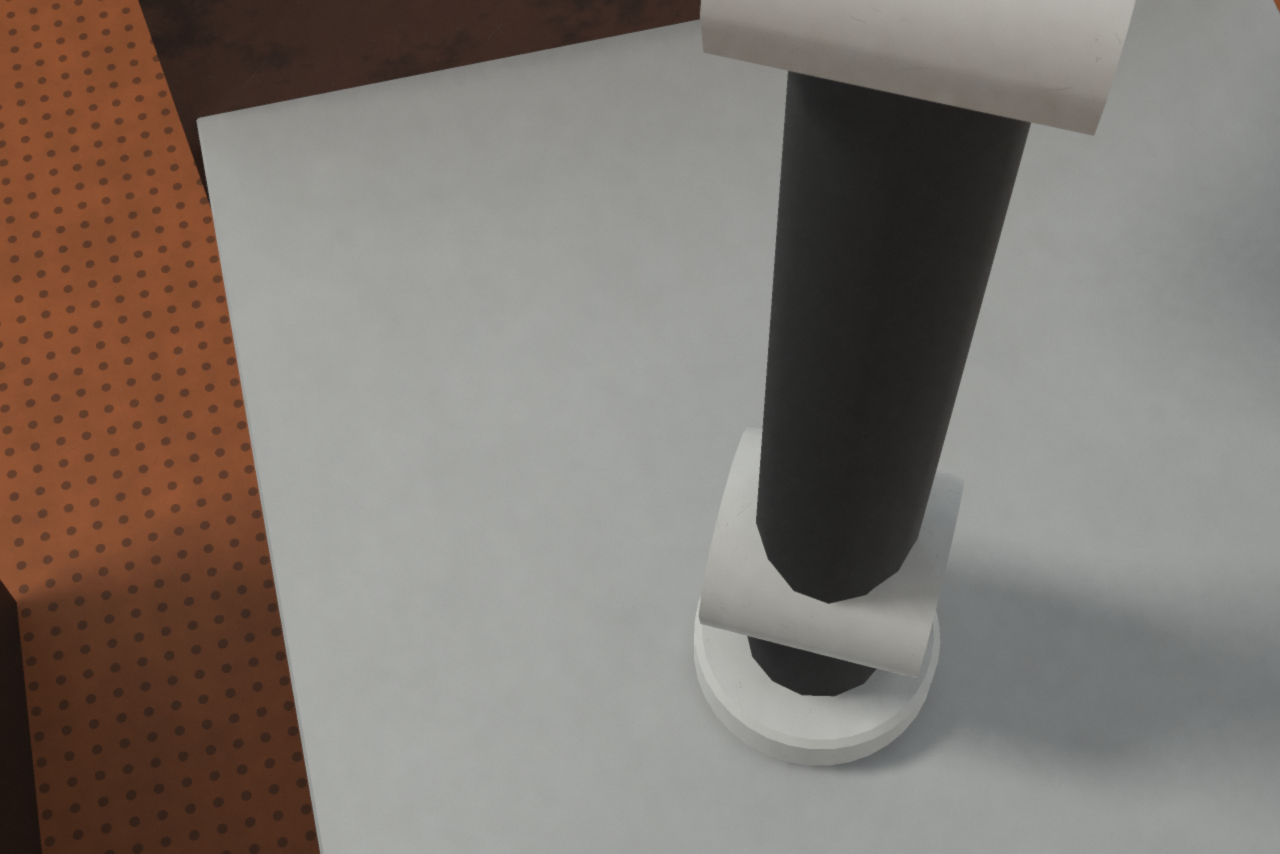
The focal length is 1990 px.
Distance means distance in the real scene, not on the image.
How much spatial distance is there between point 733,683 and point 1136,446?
0.29 m

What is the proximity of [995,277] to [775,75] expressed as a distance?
0.20 metres

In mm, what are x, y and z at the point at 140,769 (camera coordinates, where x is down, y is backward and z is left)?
(307, -1784, 447)

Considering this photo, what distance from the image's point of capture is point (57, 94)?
2143mm

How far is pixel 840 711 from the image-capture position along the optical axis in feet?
3.48

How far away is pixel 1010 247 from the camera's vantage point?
124.1 centimetres

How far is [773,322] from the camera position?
0.76 meters

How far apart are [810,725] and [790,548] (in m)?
0.18

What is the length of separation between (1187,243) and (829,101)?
71.1 cm

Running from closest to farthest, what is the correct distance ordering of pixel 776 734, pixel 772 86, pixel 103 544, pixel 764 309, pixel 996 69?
pixel 996 69
pixel 776 734
pixel 764 309
pixel 772 86
pixel 103 544

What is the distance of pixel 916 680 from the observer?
3.507ft

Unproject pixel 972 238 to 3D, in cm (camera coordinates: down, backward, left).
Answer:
(-6.2, -65.2, -10.9)

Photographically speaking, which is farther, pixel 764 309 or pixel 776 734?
pixel 764 309

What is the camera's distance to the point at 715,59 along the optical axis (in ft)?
4.31

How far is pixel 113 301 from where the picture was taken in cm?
201.8

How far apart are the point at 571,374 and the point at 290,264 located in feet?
0.64

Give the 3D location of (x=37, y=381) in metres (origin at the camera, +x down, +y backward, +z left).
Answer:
(-0.045, -1.974, 0.597)

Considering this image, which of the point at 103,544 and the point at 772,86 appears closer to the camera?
the point at 772,86

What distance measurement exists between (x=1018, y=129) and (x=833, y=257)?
82 mm

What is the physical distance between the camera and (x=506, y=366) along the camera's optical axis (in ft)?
3.95

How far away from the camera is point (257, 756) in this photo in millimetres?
1788

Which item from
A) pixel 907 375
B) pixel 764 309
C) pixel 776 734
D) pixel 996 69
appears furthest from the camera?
pixel 764 309

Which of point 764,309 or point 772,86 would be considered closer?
point 764,309
